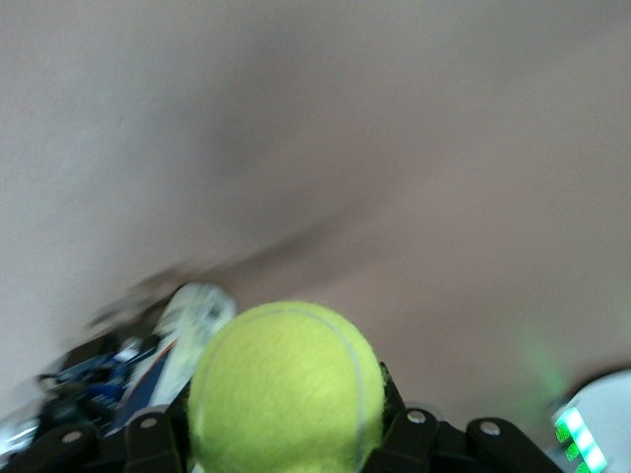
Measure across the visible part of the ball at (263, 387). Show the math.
Actual size: about 6.1 cm
Edges: (190, 387), (384, 387)
Size in pixels = 384 - 190 = 194 px
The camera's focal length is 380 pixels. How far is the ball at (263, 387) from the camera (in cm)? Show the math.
Distance from the camera = focal length * actual size / size in pixels = 380 * 6.1 / 194 = 11.9 cm
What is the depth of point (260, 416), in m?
0.105
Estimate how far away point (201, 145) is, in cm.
31.0
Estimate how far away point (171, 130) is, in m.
0.302
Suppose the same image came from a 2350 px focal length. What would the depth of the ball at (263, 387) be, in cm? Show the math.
Distance from the camera = focal length * actual size / size in pixels = 2350 * 6.1 / 194 = 73.9 cm
